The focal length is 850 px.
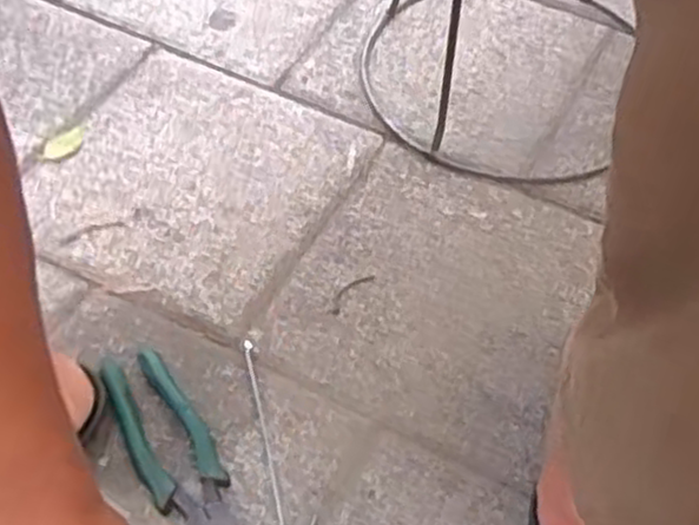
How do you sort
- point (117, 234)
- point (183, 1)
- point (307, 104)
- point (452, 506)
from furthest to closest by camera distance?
point (183, 1) > point (307, 104) > point (117, 234) > point (452, 506)

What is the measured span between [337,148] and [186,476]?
0.32 m

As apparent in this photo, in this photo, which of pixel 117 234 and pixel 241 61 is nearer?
pixel 117 234

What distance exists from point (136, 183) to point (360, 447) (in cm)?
30.8

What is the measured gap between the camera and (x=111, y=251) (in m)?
0.69

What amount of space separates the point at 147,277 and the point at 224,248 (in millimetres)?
63

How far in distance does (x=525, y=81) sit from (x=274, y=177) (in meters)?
0.26

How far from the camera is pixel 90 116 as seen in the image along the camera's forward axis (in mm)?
782

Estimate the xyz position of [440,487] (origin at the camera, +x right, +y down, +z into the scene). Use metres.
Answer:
(0.061, 0.152, 0.560)

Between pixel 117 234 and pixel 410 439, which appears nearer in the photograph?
pixel 410 439

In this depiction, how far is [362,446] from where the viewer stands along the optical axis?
0.58 m

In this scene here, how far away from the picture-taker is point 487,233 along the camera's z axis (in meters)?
0.69

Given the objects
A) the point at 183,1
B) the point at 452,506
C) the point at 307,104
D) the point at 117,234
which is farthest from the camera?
the point at 183,1

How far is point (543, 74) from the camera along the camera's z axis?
816mm

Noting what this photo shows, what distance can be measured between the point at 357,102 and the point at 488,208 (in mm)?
168

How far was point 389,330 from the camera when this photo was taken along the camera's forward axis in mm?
641

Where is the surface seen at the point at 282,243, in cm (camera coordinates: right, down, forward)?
(-5.3, -1.4, 69.3)

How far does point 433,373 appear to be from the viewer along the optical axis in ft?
2.03

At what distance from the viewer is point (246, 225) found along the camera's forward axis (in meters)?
0.70

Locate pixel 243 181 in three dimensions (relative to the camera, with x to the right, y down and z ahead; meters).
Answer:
(-0.088, -0.068, 0.732)

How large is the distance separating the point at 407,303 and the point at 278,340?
103 mm

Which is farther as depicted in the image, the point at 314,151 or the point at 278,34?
the point at 278,34

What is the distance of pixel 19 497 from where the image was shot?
0.38m
